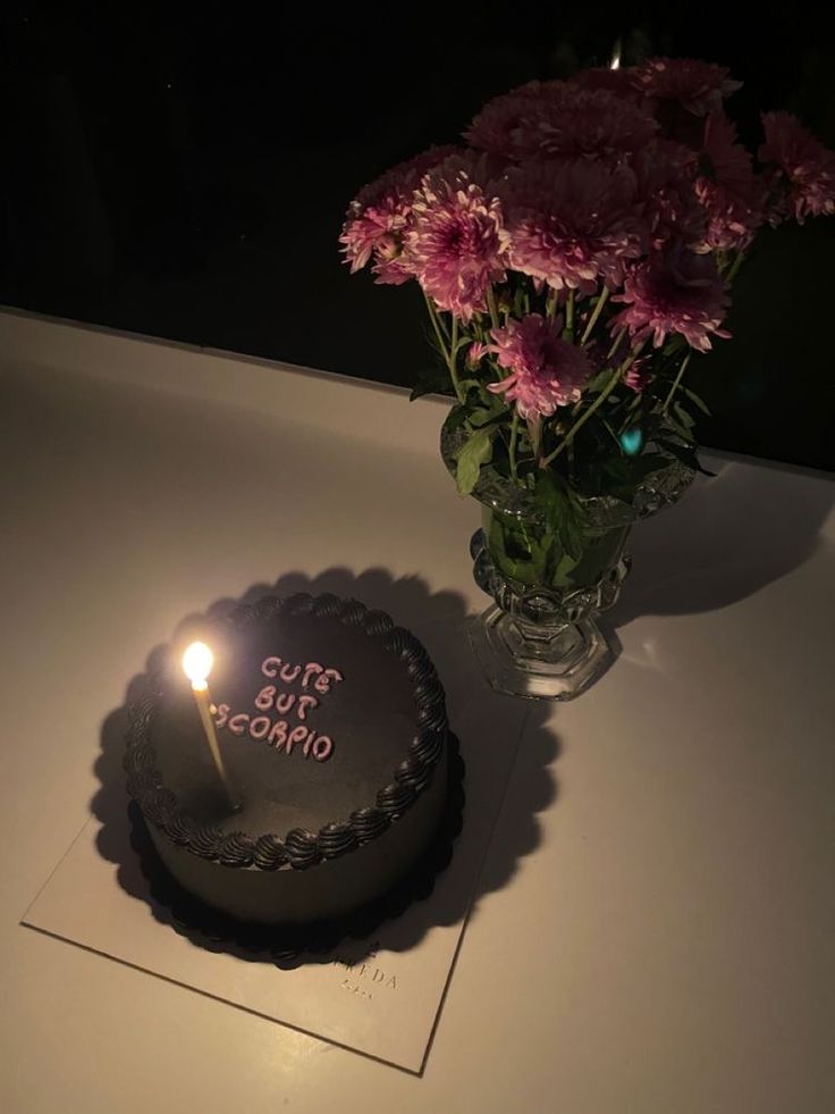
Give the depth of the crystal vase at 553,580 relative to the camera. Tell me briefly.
0.710 m.

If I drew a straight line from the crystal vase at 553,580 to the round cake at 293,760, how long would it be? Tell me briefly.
It's about 0.155 m.

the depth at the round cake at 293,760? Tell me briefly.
Depth: 0.672 m.

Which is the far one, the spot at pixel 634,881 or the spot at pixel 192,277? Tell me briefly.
Probably the spot at pixel 192,277.

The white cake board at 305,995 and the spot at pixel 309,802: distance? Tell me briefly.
roughly 0.094 m

